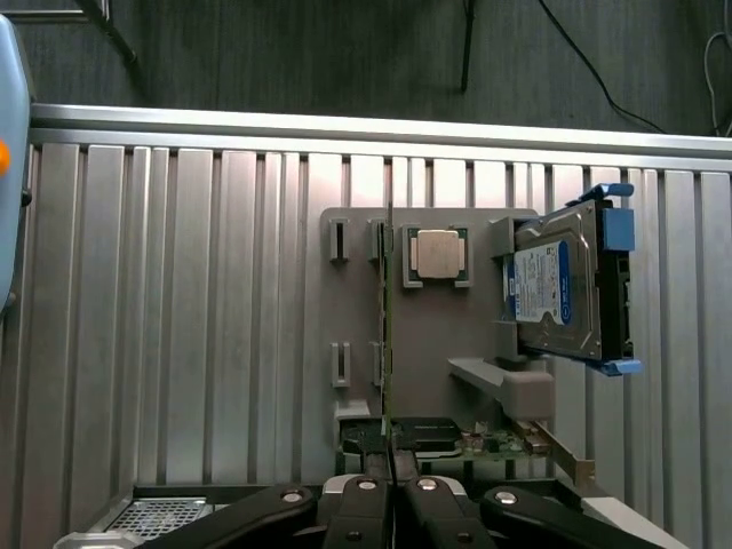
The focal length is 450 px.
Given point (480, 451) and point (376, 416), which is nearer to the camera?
point (480, 451)

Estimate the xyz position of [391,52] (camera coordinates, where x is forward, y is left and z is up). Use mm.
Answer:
(1323, -79, 673)

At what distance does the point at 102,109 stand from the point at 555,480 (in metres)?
0.536

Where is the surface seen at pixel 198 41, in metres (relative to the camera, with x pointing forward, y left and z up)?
(1.274, 0.476, 0.680)

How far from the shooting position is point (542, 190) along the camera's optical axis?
44.2 cm

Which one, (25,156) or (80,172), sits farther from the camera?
(80,172)

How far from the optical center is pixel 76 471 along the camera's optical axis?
385 mm

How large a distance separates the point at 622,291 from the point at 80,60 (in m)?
1.493

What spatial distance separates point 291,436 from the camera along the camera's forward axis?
404 millimetres

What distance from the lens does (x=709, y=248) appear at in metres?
0.455

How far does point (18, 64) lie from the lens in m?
0.357

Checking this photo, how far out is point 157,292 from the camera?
0.404 metres

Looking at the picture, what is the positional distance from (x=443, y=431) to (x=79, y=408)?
0.313 metres

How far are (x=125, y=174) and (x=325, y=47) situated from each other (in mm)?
1071

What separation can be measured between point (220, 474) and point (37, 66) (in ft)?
4.515

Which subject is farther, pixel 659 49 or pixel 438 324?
pixel 659 49

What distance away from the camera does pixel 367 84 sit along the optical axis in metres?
1.308

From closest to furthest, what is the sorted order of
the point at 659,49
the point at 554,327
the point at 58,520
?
the point at 554,327 → the point at 58,520 → the point at 659,49

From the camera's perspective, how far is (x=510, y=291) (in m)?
0.405

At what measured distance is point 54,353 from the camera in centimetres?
39.1

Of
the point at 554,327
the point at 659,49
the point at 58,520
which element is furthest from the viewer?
the point at 659,49

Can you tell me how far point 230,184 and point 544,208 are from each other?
30.4 cm

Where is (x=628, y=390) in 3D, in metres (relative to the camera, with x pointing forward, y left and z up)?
(0.438, -0.258, -0.109)
